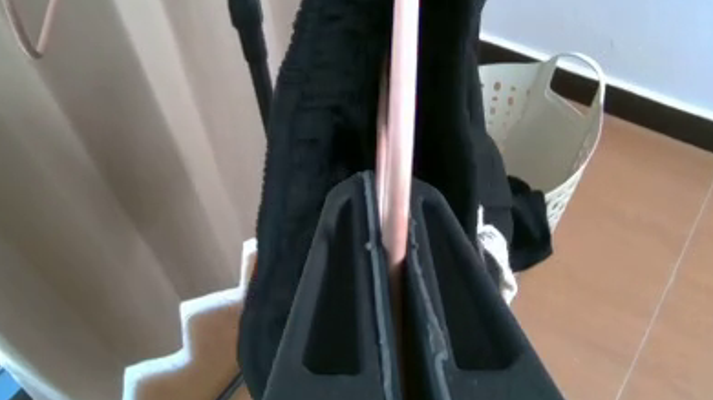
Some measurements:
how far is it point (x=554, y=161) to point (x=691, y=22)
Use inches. around 17.5 in
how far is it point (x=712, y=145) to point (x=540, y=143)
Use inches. around 19.5 in
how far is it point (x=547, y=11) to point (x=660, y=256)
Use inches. around 25.7 in
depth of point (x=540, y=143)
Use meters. around 1.248 m
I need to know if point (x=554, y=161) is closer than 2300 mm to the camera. yes
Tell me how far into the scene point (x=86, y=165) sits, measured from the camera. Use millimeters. around 901 mm
